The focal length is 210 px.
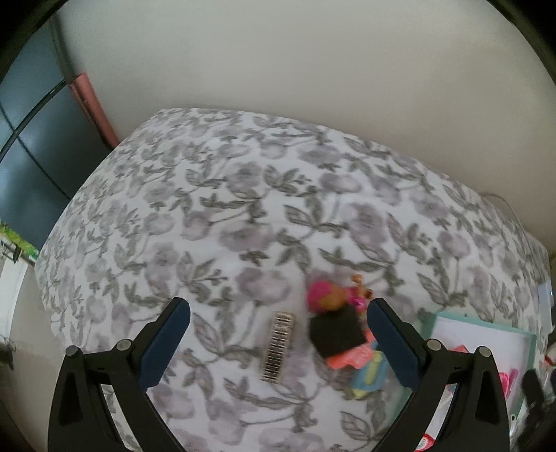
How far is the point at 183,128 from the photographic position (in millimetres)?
457

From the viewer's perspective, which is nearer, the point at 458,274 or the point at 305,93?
the point at 458,274

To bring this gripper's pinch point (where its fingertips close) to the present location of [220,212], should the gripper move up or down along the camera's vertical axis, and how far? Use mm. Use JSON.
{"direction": "up", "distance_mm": 74}

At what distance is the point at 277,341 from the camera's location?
205 millimetres

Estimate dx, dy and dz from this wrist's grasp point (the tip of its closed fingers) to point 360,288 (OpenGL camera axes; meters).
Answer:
(0.087, -0.017, -0.076)

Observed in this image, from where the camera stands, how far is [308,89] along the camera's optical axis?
1.183ft

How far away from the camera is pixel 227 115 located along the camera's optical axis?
1.491 ft

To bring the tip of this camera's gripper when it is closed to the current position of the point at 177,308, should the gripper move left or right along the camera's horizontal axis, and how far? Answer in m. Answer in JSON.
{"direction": "left", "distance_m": 0.051}

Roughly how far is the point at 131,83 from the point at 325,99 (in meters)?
0.806

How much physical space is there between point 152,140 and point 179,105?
0.211 metres

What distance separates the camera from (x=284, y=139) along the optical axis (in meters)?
0.378

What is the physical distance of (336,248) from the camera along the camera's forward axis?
26.3cm

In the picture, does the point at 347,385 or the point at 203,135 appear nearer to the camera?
the point at 347,385

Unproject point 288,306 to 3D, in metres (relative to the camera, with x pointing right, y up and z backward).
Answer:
(0.013, -0.077, -0.236)

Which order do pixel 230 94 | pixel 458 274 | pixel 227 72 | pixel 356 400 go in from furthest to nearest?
pixel 230 94, pixel 227 72, pixel 458 274, pixel 356 400

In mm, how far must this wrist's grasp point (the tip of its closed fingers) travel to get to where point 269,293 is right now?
119

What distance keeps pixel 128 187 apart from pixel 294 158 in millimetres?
358

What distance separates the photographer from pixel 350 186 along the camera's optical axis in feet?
1.015

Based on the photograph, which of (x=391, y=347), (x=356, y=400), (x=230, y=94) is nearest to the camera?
(x=391, y=347)

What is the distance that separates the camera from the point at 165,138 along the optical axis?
0.448 metres

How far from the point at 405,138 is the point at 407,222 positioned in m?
0.198

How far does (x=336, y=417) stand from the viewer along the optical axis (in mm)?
167

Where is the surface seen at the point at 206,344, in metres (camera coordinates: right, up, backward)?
(-0.083, -0.124, -0.221)

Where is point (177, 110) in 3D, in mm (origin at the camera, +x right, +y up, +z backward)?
(-313, 402, -528)

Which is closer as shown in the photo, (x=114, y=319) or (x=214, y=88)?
(x=114, y=319)

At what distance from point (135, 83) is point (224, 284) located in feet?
2.935

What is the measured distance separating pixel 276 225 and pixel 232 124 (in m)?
0.299
